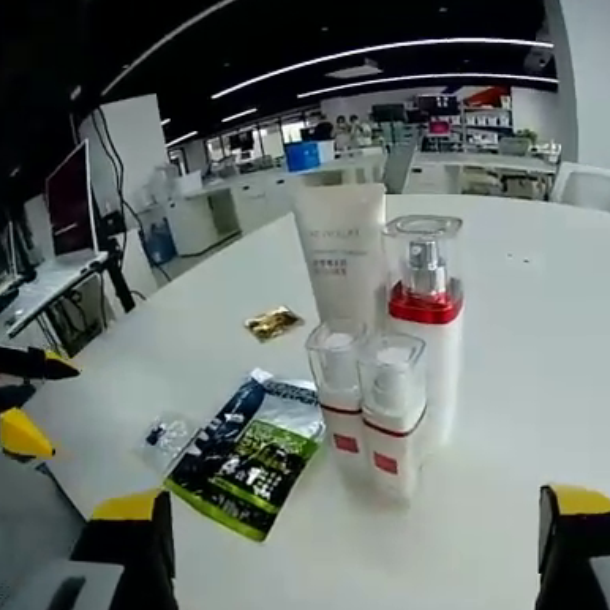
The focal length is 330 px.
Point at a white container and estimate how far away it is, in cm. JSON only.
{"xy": [392, 370], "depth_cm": 14.5}
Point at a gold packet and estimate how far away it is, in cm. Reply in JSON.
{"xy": [280, 321], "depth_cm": 43.0}
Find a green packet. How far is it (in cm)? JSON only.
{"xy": [244, 460], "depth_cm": 24.6}
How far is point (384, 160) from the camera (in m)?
2.445
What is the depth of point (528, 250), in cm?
53.5
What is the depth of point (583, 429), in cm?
22.1
